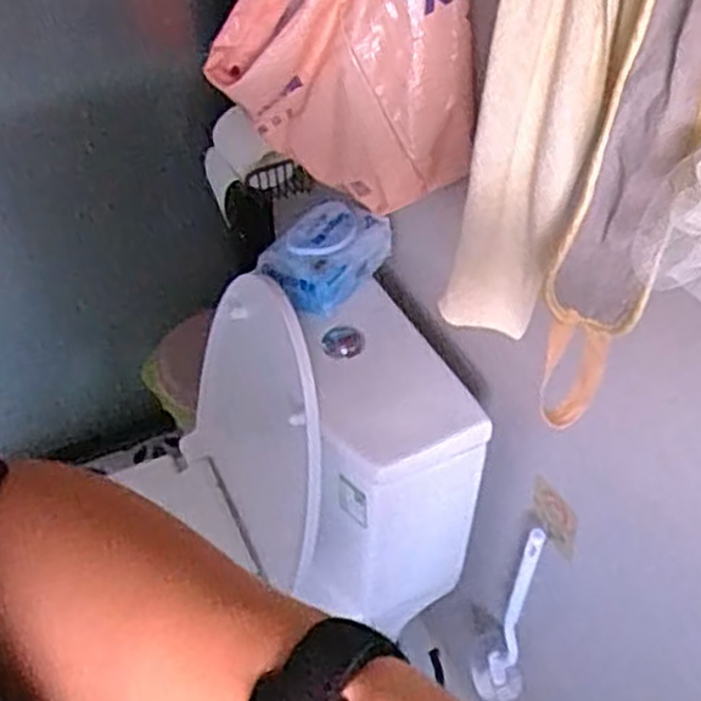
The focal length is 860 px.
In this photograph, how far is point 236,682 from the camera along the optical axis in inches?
11.49

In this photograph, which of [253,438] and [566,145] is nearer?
[566,145]

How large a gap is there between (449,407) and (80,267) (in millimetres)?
837

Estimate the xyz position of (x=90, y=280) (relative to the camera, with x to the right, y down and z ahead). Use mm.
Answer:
(-476, -131, 1572)

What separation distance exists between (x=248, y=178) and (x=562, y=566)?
0.76 m

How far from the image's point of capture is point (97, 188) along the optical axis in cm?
143.4

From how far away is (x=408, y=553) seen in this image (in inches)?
43.97

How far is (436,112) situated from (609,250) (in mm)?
366

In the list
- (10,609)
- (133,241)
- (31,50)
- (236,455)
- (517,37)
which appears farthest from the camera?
(133,241)

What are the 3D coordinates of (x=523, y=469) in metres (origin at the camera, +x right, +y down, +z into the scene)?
(0.214, 0.144, 1.073)

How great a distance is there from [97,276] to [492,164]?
1.10m

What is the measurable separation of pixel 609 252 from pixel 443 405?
469mm

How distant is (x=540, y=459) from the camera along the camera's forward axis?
41.44 inches

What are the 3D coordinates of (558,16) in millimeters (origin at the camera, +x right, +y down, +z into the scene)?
(134, -215, 531)

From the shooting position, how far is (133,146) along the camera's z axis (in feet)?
4.51

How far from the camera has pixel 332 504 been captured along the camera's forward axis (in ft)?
3.42

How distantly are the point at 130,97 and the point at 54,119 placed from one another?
0.402ft

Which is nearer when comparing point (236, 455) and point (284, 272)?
point (284, 272)

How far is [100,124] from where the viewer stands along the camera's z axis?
1.33 meters

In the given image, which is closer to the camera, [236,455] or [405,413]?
[405,413]

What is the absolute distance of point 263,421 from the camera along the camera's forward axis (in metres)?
1.27

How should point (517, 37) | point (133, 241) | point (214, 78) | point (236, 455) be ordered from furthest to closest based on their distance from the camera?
point (133, 241), point (236, 455), point (214, 78), point (517, 37)

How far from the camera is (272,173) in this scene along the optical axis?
138.5 cm
